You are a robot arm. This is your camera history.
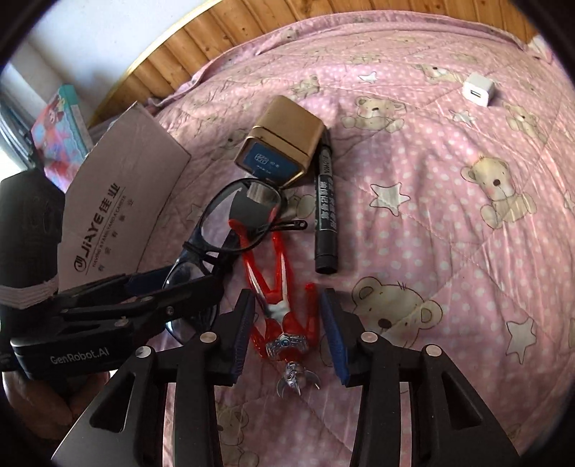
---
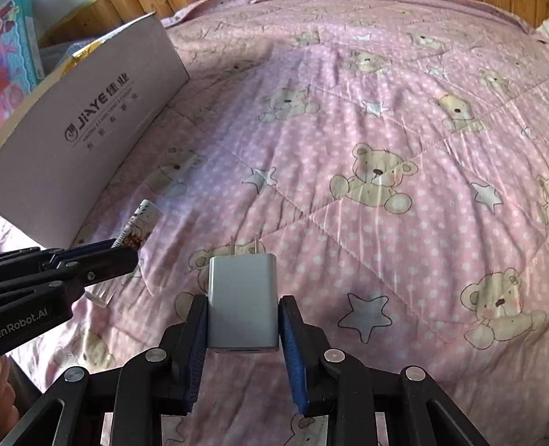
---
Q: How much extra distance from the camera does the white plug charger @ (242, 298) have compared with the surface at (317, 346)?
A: 2.6 cm
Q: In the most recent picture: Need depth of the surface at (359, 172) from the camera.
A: 19.4 cm
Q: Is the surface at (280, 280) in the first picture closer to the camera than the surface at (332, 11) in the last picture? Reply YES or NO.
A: YES
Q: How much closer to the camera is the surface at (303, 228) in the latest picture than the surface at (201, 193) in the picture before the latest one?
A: 4.6 cm
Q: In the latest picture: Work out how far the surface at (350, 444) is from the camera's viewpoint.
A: 4.4 cm
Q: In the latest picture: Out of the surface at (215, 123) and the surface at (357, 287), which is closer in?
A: The surface at (357, 287)
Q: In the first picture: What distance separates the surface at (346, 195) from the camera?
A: 14.8 cm
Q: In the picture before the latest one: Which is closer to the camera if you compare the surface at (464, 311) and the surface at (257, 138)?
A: The surface at (464, 311)
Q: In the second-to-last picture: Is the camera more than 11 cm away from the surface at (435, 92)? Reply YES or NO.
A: YES
